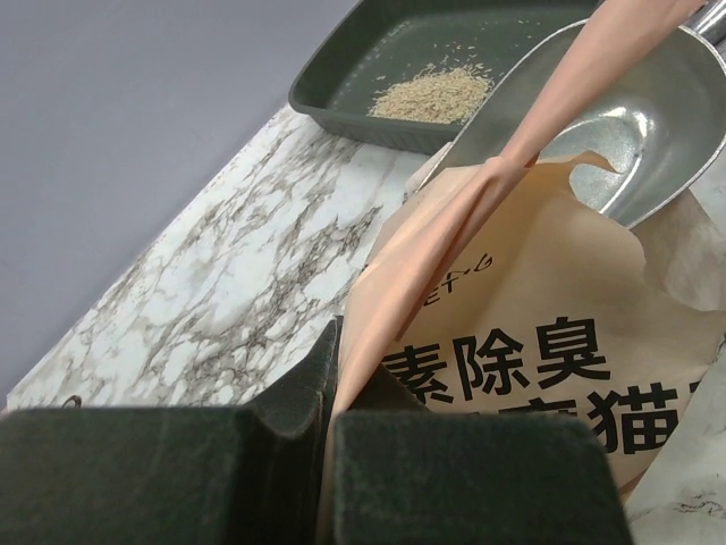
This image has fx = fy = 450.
Operator: So how far away from us is the surface at x=66, y=427 in this picture? No need to be exact.
Robot: 3 cm.
Operator: How far from the camera would you say the surface at x=630, y=316 is? No need to be exact.
Robot: 14 cm.
Operator: Please tell me the depth of the surface at x=496, y=281 as seen from the camera. No need to be exact.
Robot: 14 cm.
Operator: Which is further off, the surface at x=630, y=447 or the surface at x=605, y=19?
Robot: The surface at x=630, y=447.
Operator: From the camera's point of view, is the surface at x=77, y=67 more than 20 cm away?
Robot: Yes.
Operator: Depth estimate for the surface at x=58, y=24, please. No need to be exact.
Robot: 52 cm.
